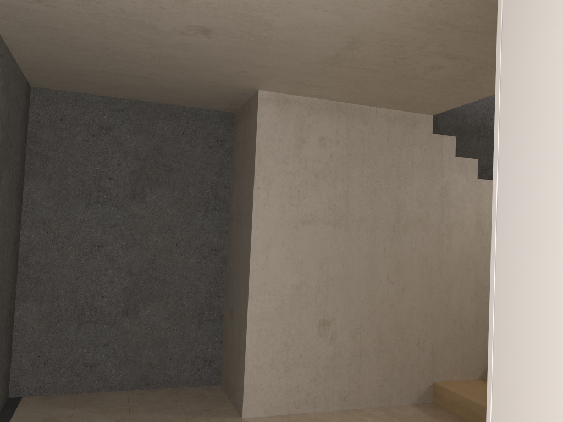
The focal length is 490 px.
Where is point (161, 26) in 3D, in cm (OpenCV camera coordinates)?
(-65, -101, 267)

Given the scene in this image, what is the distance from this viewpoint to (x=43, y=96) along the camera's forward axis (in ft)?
13.1

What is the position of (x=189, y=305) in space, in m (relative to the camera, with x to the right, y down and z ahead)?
(-0.82, 0.84, 4.34)

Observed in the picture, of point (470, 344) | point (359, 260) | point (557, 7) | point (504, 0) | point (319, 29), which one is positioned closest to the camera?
point (557, 7)

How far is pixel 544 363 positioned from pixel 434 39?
6.33 ft

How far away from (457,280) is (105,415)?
3.08m

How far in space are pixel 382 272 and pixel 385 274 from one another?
0.09 feet

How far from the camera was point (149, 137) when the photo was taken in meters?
4.27

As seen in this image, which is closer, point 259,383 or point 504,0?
point 504,0

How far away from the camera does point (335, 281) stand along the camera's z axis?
3.94 meters

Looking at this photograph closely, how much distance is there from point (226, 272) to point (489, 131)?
11.0ft

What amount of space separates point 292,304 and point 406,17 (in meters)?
2.25

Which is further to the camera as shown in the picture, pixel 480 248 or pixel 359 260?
pixel 480 248

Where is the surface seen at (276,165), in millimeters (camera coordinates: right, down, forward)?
(-36, -358, 3801)

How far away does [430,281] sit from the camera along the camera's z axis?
13.9 feet

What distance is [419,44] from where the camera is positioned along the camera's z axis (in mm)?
2749

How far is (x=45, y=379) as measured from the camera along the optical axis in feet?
12.9

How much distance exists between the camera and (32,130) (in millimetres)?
3967

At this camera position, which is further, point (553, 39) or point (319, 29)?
point (319, 29)

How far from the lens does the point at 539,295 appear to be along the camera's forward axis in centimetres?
132

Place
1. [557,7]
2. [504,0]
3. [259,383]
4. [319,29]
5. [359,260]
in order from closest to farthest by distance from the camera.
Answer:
1. [557,7]
2. [504,0]
3. [319,29]
4. [259,383]
5. [359,260]

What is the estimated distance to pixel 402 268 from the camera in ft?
13.6

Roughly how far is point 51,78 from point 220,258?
201 centimetres
